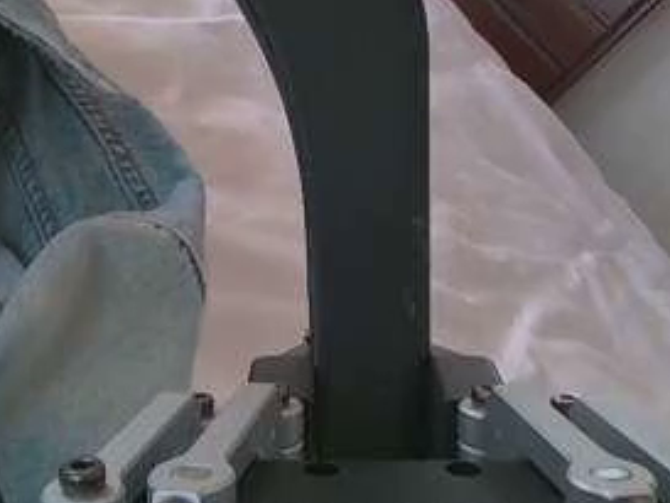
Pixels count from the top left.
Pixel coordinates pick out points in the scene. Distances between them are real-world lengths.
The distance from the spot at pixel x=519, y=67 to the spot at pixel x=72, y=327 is 288 cm.
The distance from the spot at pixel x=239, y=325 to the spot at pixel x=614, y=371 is 50 cm.
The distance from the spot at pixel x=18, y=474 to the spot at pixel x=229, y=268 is 31 cm.
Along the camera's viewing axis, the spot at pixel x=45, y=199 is 40 cm out.
